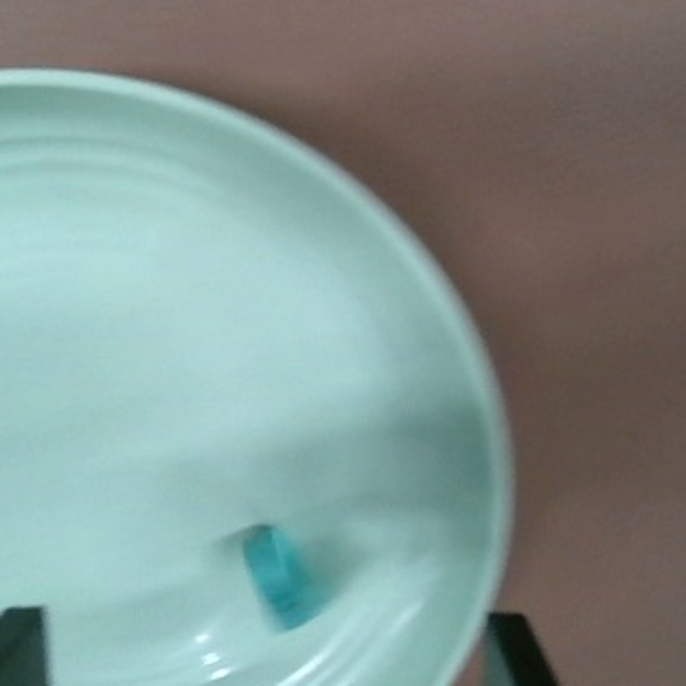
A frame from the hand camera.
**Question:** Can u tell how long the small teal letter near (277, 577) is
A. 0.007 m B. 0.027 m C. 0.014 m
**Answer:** B

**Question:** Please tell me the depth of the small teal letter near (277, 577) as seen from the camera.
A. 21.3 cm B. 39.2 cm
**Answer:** A

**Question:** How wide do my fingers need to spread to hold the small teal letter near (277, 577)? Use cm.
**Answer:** 1.6 cm.

